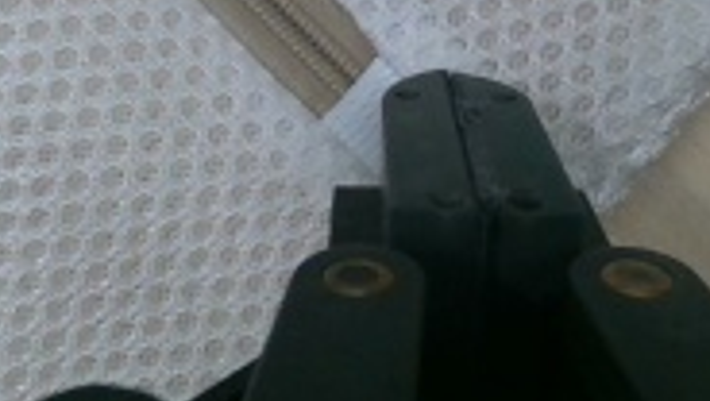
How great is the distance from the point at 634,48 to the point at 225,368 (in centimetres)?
6.5

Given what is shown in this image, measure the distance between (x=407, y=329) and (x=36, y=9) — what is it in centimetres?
8.3

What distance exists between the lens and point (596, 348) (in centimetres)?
6.4

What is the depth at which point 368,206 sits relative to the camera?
0.085 metres

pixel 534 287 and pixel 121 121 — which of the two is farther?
pixel 121 121

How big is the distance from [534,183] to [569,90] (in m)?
0.035

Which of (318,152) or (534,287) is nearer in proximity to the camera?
(534,287)

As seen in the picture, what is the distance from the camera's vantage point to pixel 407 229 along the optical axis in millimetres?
75

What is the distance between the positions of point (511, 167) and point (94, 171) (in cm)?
6.5

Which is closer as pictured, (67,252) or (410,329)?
(410,329)

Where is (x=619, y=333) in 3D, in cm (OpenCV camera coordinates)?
(2.0, 1.0, 6.3)

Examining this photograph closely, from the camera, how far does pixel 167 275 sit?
118 mm

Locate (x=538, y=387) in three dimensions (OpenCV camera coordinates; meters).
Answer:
(0.017, 0.017, 0.079)

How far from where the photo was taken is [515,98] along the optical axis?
0.090 m

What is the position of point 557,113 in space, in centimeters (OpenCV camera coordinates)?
(2.6, -1.1, 10.4)

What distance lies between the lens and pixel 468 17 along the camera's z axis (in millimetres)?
109

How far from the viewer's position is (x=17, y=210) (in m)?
0.121

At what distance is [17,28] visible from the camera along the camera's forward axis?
119mm

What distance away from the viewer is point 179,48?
0.116 meters

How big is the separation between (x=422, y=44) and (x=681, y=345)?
0.060 meters

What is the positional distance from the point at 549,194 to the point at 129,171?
65mm
